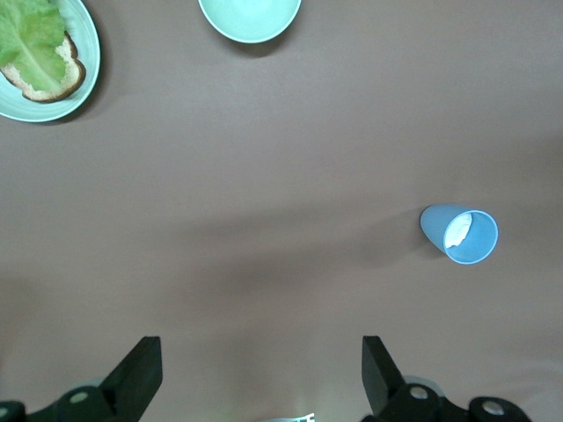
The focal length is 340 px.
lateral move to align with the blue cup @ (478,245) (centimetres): right by 29.6
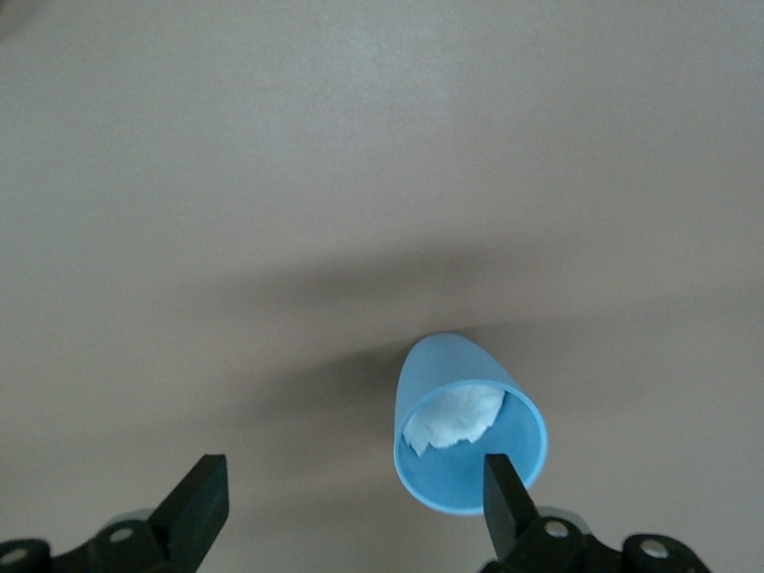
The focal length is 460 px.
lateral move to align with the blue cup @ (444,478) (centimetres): right by 4.4
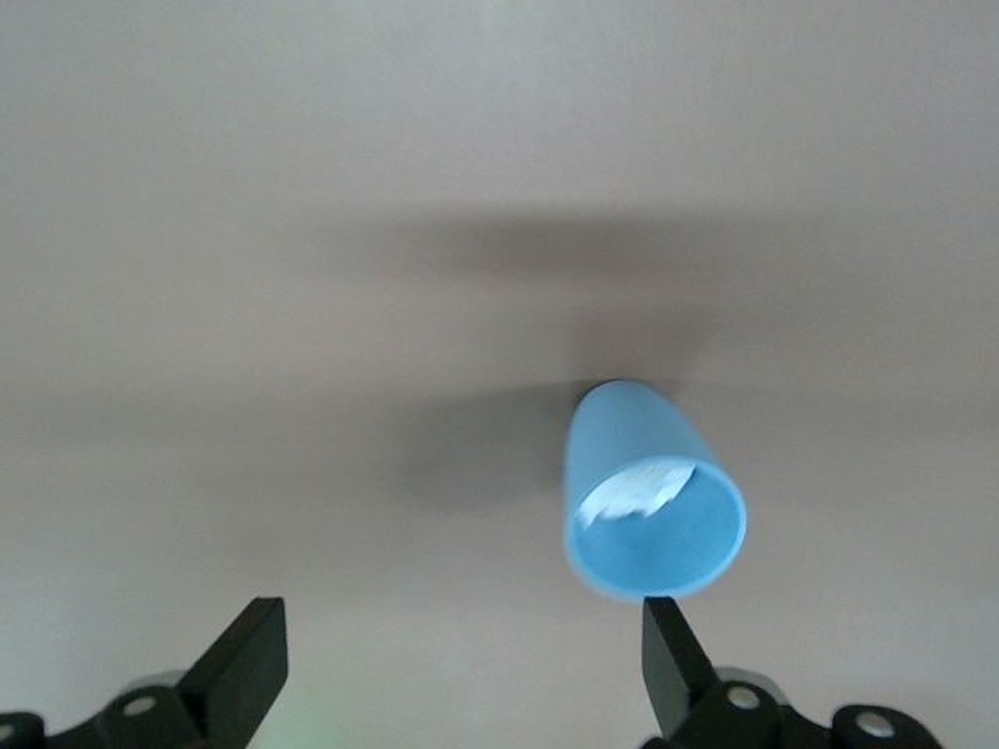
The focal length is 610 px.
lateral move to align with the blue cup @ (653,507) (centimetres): right by 9.0
